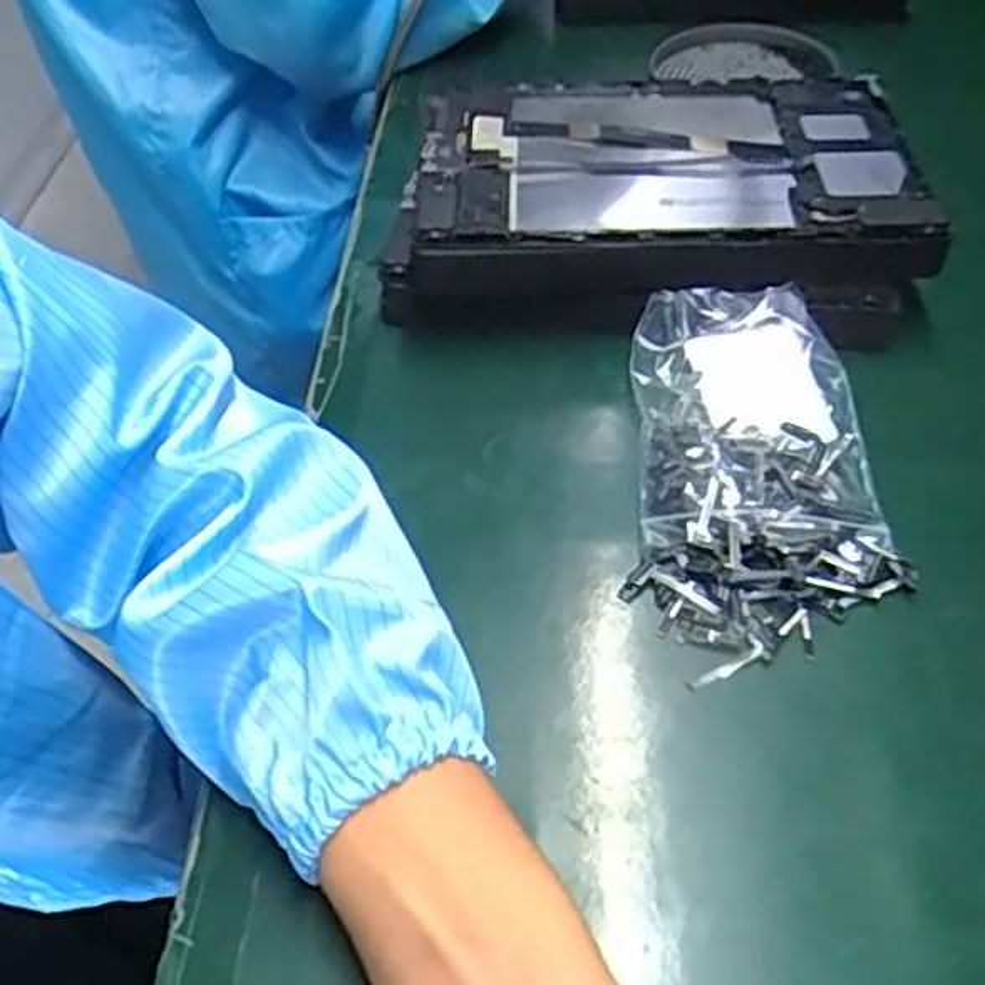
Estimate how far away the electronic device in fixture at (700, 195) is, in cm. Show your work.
Edges: (395, 224), (950, 224)
Real size ~ 28.7 cm
Size in the image = 950 - 395 = 555 px
Focal length ~ 990 px
Distance from the camera = focal length * real size / size in the image = 990 * 28.7 / 555 = 51.2 cm
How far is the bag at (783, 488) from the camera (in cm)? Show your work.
Edges: (701, 287), (699, 688)
Real size ~ 16.5 cm
Size in the image = sqrt((701 - 699)**2 + (688 - 287)**2) = 401 px
Distance from the camera = focal length * real size / size in the image = 990 * 16.5 / 401 = 40.7 cm
